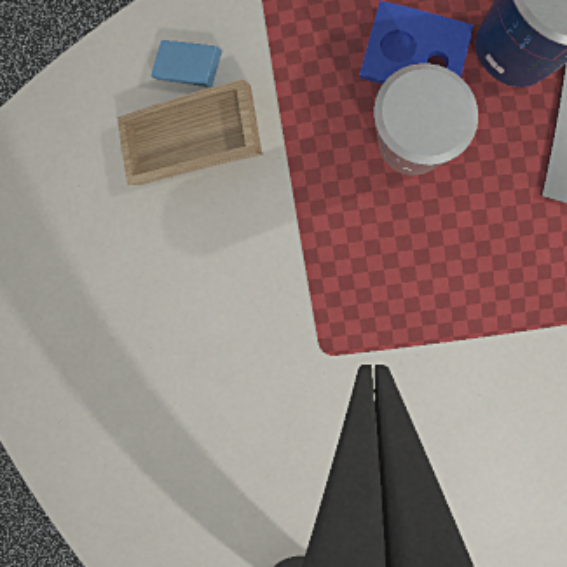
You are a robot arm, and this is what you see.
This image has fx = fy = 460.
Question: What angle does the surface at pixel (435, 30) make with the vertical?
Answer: 90°

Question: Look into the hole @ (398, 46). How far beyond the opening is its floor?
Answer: 0.3 in

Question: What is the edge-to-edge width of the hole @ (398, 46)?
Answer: 1.1 in

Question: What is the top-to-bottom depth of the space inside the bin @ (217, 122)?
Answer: 0.6 in

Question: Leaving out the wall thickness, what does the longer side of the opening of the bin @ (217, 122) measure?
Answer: 4.0 in

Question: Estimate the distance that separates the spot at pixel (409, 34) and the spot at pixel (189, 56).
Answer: 7.0 in

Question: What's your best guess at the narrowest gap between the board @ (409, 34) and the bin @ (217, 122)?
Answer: 3.5 in

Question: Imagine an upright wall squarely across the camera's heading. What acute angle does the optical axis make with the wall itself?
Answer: 17°

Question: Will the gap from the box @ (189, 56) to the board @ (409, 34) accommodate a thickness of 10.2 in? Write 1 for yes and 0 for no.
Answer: 0

